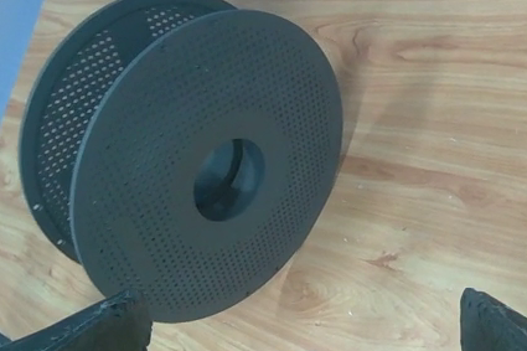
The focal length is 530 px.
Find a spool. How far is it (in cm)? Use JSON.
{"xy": [196, 165], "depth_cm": 30.6}
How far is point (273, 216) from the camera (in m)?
0.374
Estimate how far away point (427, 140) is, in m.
0.376
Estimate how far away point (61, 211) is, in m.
0.315
